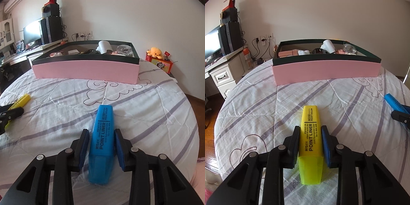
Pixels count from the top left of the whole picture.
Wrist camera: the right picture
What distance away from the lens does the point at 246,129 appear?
119 mm

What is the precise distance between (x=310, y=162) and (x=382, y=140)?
108 millimetres

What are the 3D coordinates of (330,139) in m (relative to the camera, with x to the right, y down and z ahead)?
(0.022, 0.036, 0.089)

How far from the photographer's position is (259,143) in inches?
4.16

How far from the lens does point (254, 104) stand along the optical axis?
0.16 meters

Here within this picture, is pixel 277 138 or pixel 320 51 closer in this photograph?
pixel 277 138

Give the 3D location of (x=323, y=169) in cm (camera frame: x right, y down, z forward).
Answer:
(1.7, 7.1, 8.5)

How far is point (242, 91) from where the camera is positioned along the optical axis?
18.6 centimetres

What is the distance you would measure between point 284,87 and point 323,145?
0.460 ft

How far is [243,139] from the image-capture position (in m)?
0.11

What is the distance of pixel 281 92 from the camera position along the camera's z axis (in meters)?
0.18

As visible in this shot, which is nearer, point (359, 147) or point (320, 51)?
point (359, 147)

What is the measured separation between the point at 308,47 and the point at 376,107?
1.124 feet

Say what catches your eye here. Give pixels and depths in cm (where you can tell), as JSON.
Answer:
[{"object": "yellow plastic highlighter", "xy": [311, 126], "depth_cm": 11.1}, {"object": "dark monitor", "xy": [209, 44]}]

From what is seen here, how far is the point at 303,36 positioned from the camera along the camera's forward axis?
3.444 feet

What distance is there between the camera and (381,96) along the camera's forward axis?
0.17m

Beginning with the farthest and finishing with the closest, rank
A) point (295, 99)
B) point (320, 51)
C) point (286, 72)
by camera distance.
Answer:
point (320, 51) → point (286, 72) → point (295, 99)

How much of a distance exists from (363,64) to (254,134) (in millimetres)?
262
